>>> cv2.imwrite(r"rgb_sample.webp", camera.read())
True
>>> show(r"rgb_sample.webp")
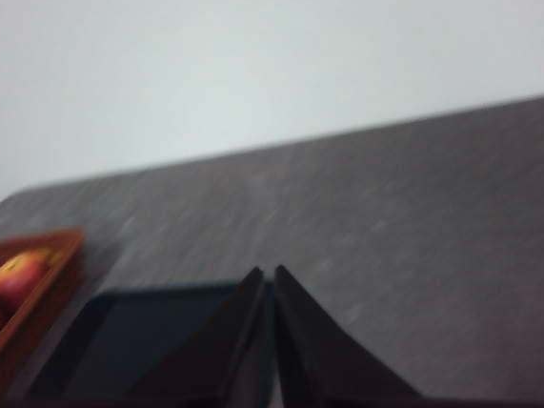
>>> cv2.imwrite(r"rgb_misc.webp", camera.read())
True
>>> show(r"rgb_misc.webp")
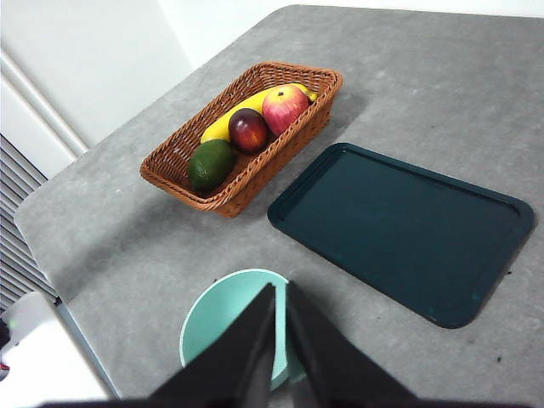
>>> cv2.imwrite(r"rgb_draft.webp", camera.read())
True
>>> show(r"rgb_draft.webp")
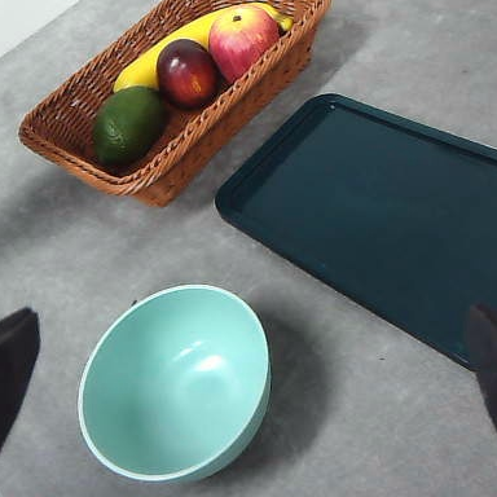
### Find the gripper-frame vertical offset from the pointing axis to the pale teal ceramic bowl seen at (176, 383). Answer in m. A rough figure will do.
0.20 down

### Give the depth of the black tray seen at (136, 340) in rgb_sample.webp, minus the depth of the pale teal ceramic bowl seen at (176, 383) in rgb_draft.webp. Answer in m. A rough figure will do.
0.07

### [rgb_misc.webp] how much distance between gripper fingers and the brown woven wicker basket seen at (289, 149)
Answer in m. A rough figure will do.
0.43

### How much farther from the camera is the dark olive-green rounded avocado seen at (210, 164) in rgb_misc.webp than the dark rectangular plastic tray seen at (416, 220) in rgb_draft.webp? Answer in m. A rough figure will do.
0.10

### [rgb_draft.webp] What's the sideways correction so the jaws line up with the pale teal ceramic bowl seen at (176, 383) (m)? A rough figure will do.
0.05 to the left

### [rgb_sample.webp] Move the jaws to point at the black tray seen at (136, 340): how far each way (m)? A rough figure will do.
0.14 to the left / 0.27 down

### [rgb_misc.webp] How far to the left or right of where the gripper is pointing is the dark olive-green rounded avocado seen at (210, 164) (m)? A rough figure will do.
0.10 to the left

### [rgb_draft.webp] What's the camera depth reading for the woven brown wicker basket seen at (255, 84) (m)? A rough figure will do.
0.51

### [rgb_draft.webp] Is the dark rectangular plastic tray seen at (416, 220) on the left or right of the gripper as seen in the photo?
right

